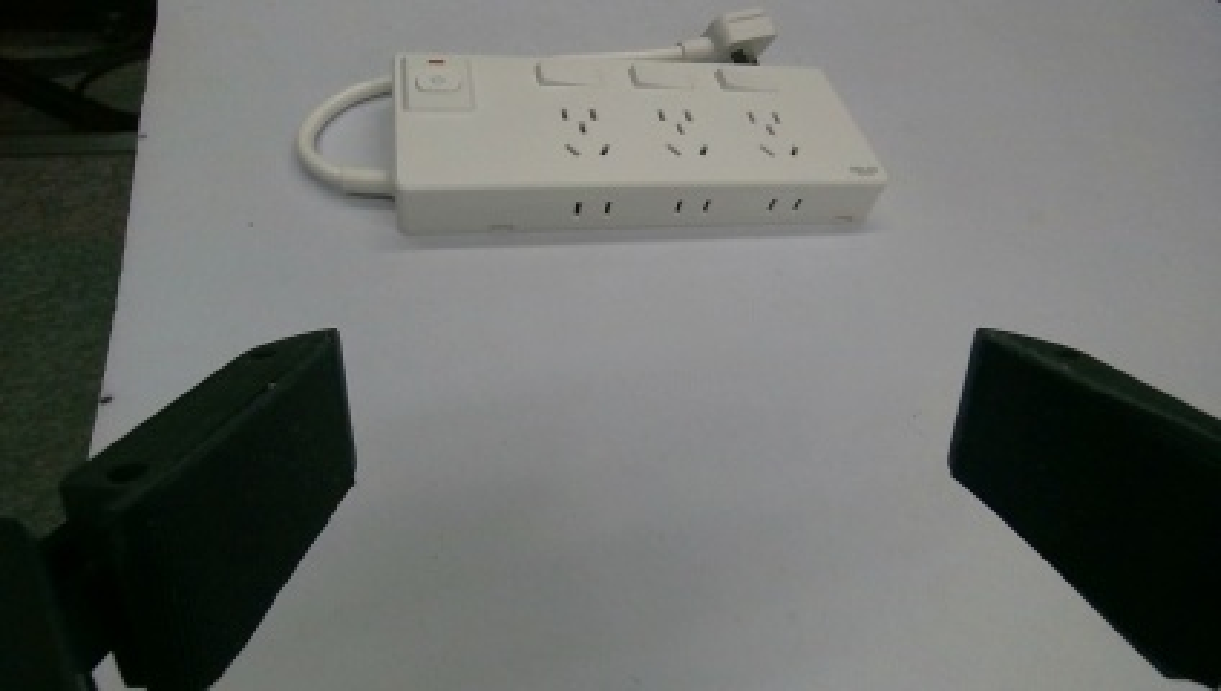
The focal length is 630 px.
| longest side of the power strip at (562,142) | 20.9 centimetres |
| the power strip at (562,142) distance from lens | 25.8 centimetres |
